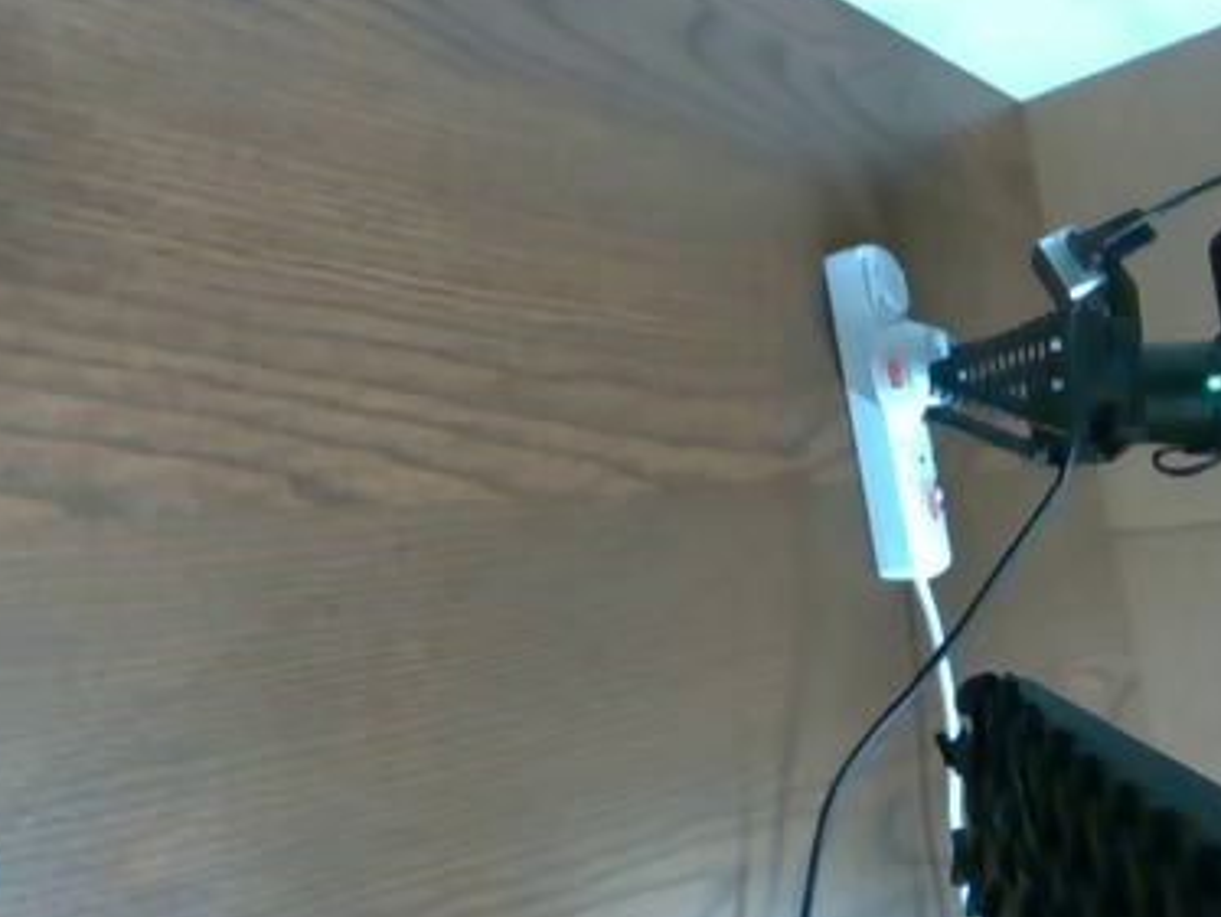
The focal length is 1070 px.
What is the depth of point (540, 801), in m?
0.42
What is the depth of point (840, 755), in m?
0.58
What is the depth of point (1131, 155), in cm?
94.4
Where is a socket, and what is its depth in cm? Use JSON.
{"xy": [892, 406], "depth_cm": 64.5}
